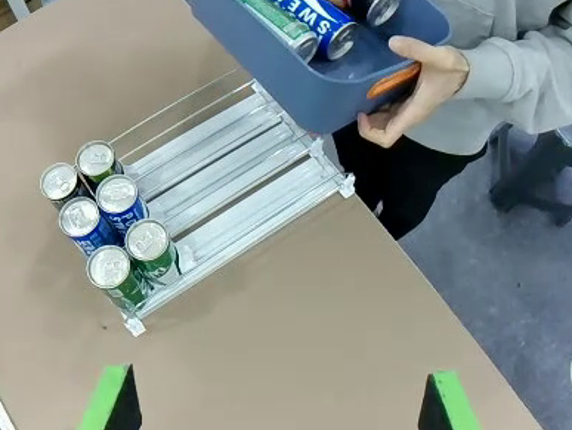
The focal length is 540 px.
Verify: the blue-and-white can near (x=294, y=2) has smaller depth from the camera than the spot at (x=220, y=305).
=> yes
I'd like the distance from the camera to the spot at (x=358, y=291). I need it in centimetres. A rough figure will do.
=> 73 centimetres
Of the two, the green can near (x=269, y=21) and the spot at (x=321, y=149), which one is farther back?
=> the spot at (x=321, y=149)
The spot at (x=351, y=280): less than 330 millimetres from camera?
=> no
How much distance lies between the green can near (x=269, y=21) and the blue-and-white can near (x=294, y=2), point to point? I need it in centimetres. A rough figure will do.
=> 8 centimetres
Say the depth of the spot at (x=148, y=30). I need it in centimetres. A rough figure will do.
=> 90 centimetres
